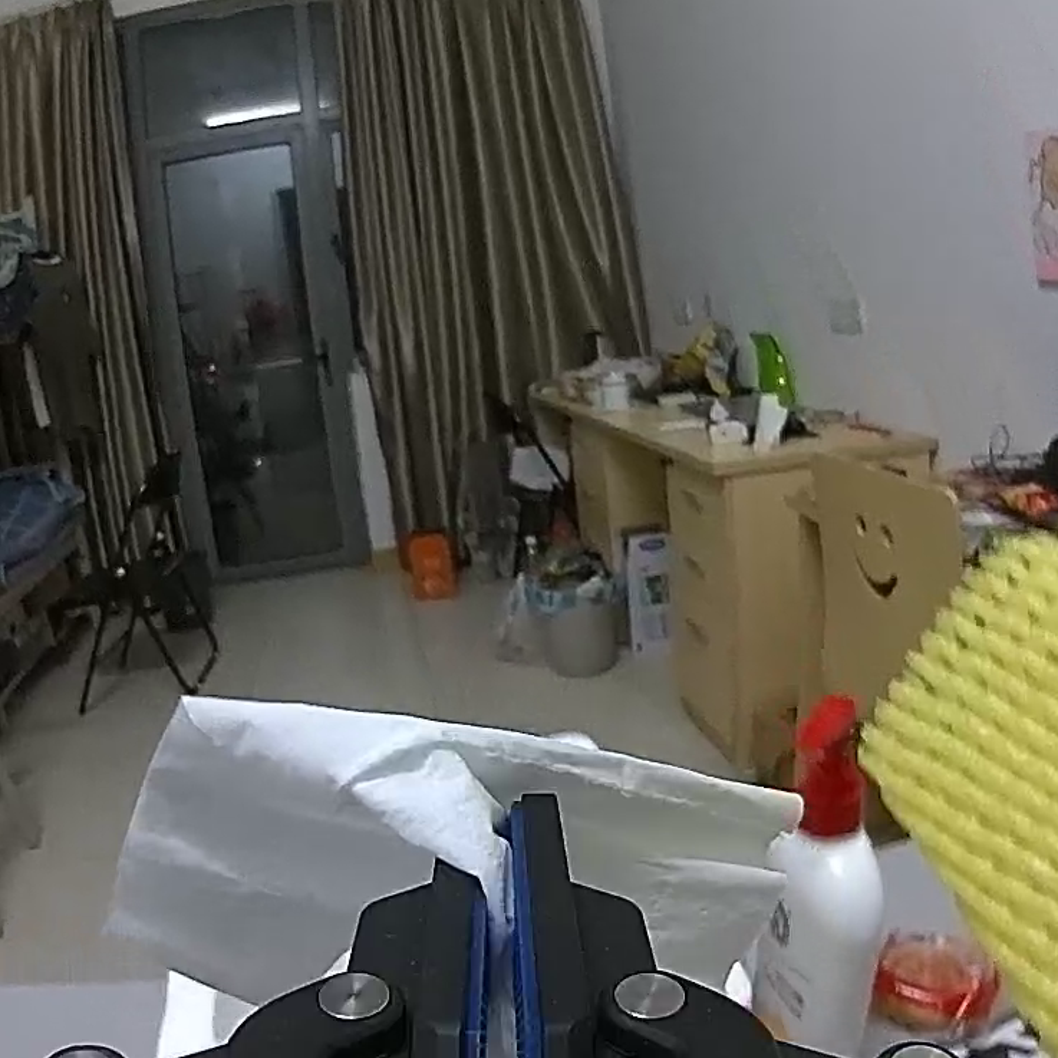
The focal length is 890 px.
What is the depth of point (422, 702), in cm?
257.4
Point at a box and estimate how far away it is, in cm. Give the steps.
Location: (643, 547)
Edge pixels: (646, 532), (648, 652)
Apparent size = sqrt((648 - 646)^2 + (652 - 532)^2) = 120 px
Real size ≈ 37.3 cm
Distance = focal length * real size / apparent size = 890 * 37.3 / 120 = 276.6 cm
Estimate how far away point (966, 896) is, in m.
0.138
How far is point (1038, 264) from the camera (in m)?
1.374
